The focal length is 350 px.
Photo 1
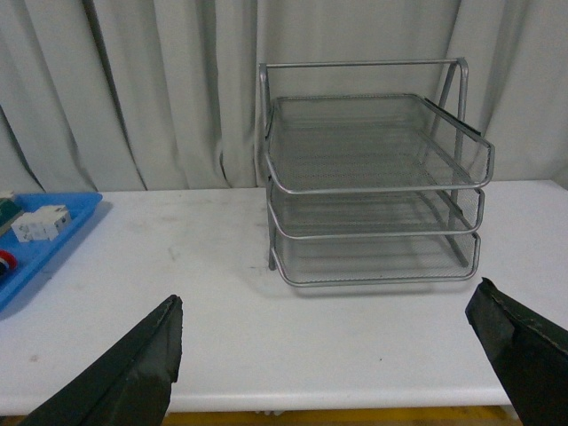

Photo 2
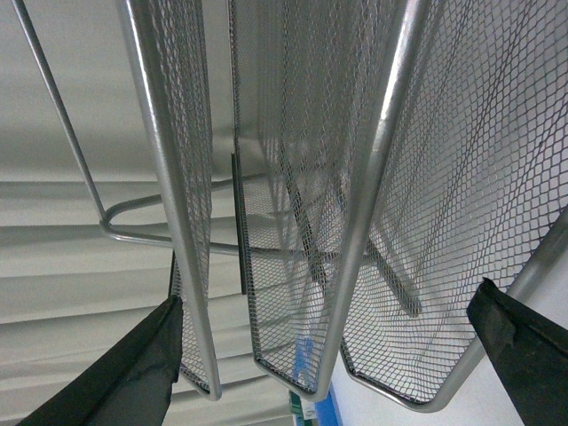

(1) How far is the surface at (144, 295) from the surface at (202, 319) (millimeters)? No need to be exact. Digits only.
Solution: 502
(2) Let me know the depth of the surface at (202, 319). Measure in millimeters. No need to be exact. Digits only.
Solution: 128
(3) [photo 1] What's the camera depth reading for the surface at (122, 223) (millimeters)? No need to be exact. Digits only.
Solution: 652
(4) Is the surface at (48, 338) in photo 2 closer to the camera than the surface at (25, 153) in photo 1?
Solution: yes
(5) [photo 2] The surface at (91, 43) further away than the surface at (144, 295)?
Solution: no
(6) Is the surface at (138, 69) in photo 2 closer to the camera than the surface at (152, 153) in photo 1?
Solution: yes
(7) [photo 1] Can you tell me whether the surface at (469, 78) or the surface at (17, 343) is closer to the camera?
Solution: surface at (17, 343)
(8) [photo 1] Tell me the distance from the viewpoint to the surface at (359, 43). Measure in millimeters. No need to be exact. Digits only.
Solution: 611
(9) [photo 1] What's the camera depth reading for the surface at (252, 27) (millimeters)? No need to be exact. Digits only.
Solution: 582
